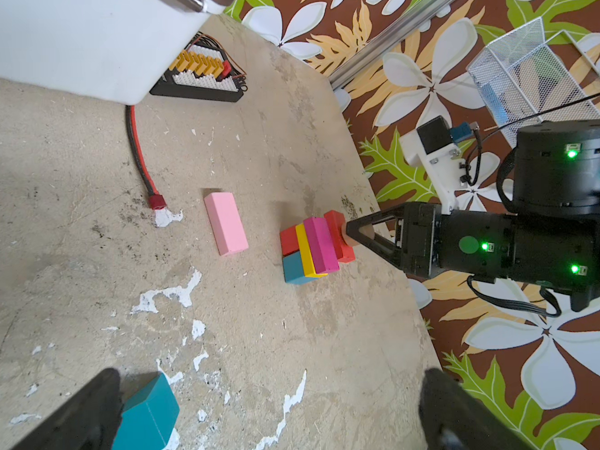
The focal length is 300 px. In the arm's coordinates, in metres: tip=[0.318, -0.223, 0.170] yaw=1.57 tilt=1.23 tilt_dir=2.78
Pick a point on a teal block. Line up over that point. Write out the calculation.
Teal block: at (151, 411)
Where the gripper would land: (84, 418)
Gap right in the image ~ 0.028 m
Gap up in the image ~ 0.003 m
Image right, in the arm's axes = (cos(yaw), sin(yaw)) = (cos(1.57), sin(1.57)) = (0.001, 1.000)
Image up, in the arm's axes = (-sin(yaw), cos(yaw)) = (-1.000, 0.001)
Move = gap right * image right + gap up * image up = 0.028 * (0.001, 1.000) + 0.003 * (-1.000, 0.001) = (-0.003, 0.028) m
Goal = tip + move = (0.318, -0.223) + (-0.003, 0.028) = (0.315, -0.195) m
Length of the move = sqrt((-0.003)**2 + 0.028**2) = 0.028 m
Lined up to begin with (within 0.02 m)? 0.028 >= 0.02, so no
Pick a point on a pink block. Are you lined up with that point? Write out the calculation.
Pink block: at (232, 243)
Where the gripper would land: (84, 418)
Gap right in the image ~ 0.087 m
Gap up in the image ~ 0.141 m
Image right, in the arm's axes = (cos(yaw), sin(yaw)) = (cos(1.57), sin(1.57)) = (0.001, 1.000)
Image up, in the arm's axes = (-sin(yaw), cos(yaw)) = (-1.000, 0.001)
Move = gap right * image right + gap up * image up = 0.087 * (0.001, 1.000) + 0.141 * (-1.000, 0.001) = (-0.141, 0.087) m
Goal = tip + move = (0.318, -0.223) + (-0.141, 0.087) = (0.177, -0.136) m
Length of the move = sqrt((-0.141)**2 + 0.087**2) = 0.166 m
Lined up (within 0.02 m)? 0.166 >= 0.02, so no
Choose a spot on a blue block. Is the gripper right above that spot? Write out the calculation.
Blue block: at (292, 264)
Where the gripper would land: (84, 418)
Gap right in the image ~ 0.178 m
Gap up in the image ~ 0.151 m
Image right, in the arm's axes = (cos(yaw), sin(yaw)) = (cos(1.57), sin(1.57)) = (0.001, 1.000)
Image up, in the arm's axes = (-sin(yaw), cos(yaw)) = (-1.000, 0.001)
Move = gap right * image right + gap up * image up = 0.178 * (0.001, 1.000) + 0.151 * (-1.000, 0.001) = (-0.151, 0.178) m
Goal = tip + move = (0.318, -0.223) + (-0.151, 0.178) = (0.167, -0.045) m
Length of the move = sqrt((-0.151)**2 + 0.178**2) = 0.233 m
Lined up (within 0.02 m)? 0.233 >= 0.02, so no
